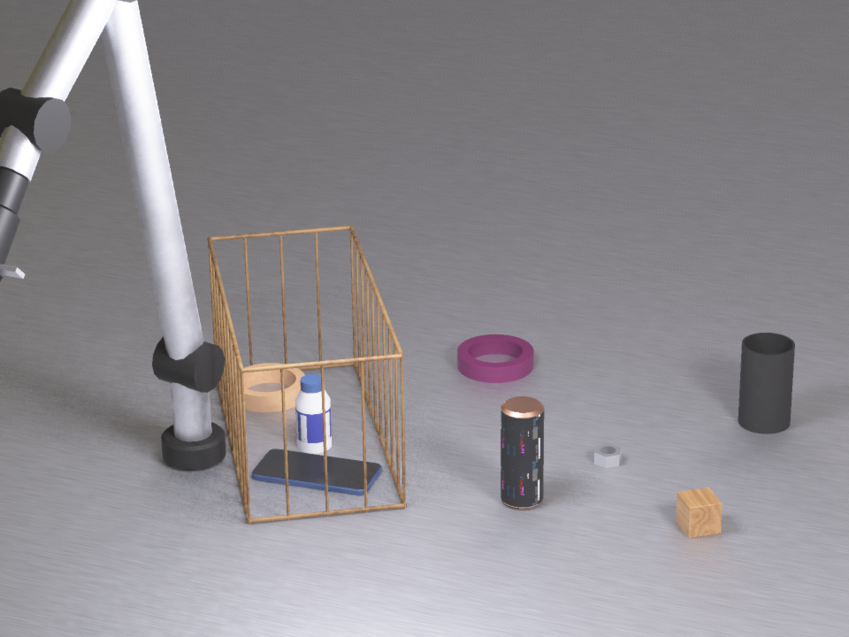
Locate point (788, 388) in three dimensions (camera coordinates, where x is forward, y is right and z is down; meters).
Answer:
(3.020, 0.475, 0.092)

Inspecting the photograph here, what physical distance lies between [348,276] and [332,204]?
291 millimetres

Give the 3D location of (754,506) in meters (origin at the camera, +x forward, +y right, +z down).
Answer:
(2.863, 0.409, 0.233)

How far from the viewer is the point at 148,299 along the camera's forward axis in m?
3.447

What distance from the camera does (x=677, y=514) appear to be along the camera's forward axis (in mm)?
2821

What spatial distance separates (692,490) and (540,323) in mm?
595

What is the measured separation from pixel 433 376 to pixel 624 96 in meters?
1.191

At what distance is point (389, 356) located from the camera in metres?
2.777

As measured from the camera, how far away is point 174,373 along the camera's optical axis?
2.918 m

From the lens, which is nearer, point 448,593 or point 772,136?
point 448,593

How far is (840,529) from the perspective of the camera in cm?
280.9

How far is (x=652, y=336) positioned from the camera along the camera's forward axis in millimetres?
3308

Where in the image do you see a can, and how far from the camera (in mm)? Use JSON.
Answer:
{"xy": [522, 452], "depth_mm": 2826}

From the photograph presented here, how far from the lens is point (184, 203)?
3.791 m

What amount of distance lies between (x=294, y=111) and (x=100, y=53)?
522 millimetres

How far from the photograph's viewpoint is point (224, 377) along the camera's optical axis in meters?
3.053

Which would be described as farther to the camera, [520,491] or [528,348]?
[528,348]

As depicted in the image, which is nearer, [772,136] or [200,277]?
[200,277]

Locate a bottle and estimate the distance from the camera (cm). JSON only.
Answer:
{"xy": [312, 416], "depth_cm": 298.0}
